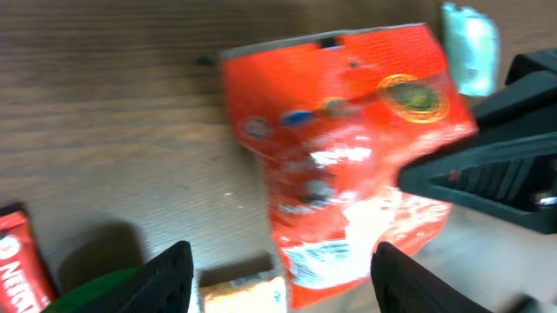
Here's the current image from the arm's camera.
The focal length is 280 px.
For the red packet seen at 17,266 versus the surface at 429,96, the deeper object is the red packet seen at 17,266.
For the surface at 537,213 versus the surface at 11,71, the deeper object is the surface at 11,71.
For the surface at 520,96 versus the surface at 453,297, the deeper object is the surface at 520,96.
As far as I can tell, the surface at 513,133 is 118 millimeters from the camera.
As far as I can tell, the surface at 519,190 is 134 millimeters from the camera.
A straight line from the surface at 11,71 to the red packet seen at 17,266 would be 137 millimeters long.
A string stretched from the surface at 453,297 to the surface at 513,133 would measure 94 millimeters.
The surface at 429,96 lies at a distance from the surface at 519,190 of about 65 millimeters.
